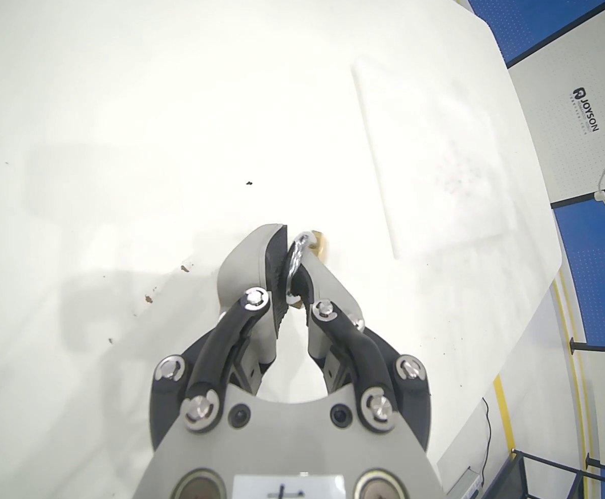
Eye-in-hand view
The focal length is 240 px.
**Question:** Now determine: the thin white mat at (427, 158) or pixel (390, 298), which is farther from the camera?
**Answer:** the thin white mat at (427, 158)

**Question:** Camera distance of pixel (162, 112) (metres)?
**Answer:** 0.138m

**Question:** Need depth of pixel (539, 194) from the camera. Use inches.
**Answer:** 19.7in

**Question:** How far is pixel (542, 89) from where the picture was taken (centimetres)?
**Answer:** 203.1cm

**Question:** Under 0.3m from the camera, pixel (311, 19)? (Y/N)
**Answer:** Y

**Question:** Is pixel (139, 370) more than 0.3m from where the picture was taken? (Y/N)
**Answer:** N

